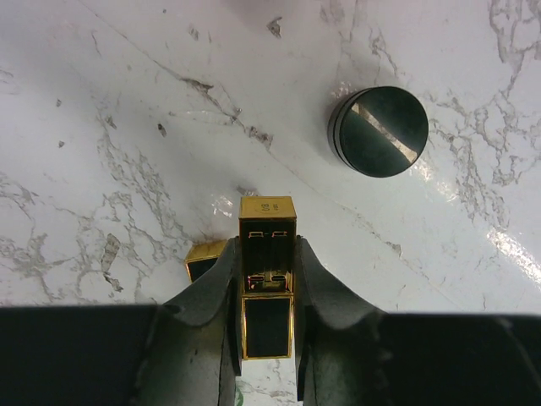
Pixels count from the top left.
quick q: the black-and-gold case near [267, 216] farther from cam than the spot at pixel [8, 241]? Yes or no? No
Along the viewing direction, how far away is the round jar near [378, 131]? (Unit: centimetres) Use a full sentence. From the viewpoint of this photo, the round jar near [378, 131] is 16.3 cm away.
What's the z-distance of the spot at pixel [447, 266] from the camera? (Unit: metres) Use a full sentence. The range from the camera to the spot at pixel [447, 266] is 0.220 m.
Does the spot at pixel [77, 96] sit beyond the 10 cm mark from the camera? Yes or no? Yes
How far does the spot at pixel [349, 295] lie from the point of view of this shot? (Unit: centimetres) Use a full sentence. The spot at pixel [349, 295] has a depth from the camera of 8.5 cm.
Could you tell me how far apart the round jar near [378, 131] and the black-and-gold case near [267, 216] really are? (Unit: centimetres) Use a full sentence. The actual distance between the round jar near [378, 131] and the black-and-gold case near [267, 216] is close to 7.5 cm.
